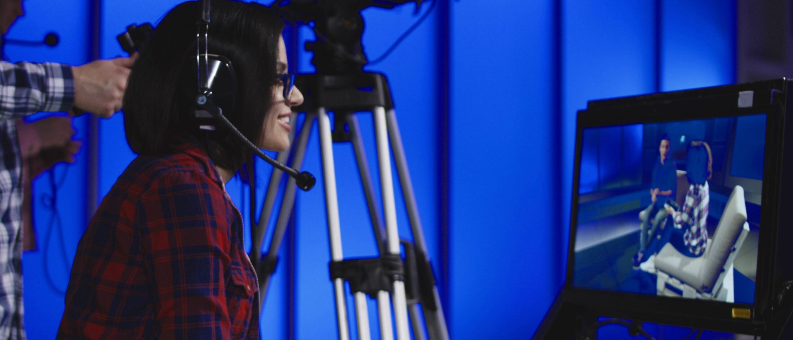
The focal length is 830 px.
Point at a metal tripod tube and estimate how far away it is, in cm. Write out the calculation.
Location: (284, 205)
Edge pixels: (262, 304), (308, 114)
Size in pixels = sqrt((308 - 262)^2 + (304 - 114)^2) = 195 px
Actual size: about 40.6 cm
Distance from the camera = focal length * actual size / size in pixels = 830 * 40.6 / 195 = 172.8 cm
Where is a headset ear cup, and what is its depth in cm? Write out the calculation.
Location: (222, 83)
Edge pixels: (217, 55), (228, 117)
Size in pixels = sqrt((228 - 217)^2 + (117 - 55)^2) = 63 px
Actual size: about 9.2 cm
Distance from the camera = focal length * actual size / size in pixels = 830 * 9.2 / 63 = 121.2 cm
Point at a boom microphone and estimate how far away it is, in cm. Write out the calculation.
Location: (46, 40)
Edge pixels: (5, 43), (59, 39)
Size in pixels = sqrt((59 - 5)^2 + (43 - 39)^2) = 54 px
Actual size: about 11.3 cm
Distance from the camera = focal length * actual size / size in pixels = 830 * 11.3 / 54 = 173.7 cm
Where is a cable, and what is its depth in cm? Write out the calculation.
Location: (54, 224)
Edge pixels: (52, 289), (55, 165)
Size in pixels = sqrt((55 - 52)^2 + (289 - 165)^2) = 124 px
Actual size: about 28.6 cm
Distance from the camera = focal length * actual size / size in pixels = 830 * 28.6 / 124 = 191.4 cm
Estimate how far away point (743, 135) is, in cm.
133.4
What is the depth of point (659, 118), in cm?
144.3
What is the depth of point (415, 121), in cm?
238.2
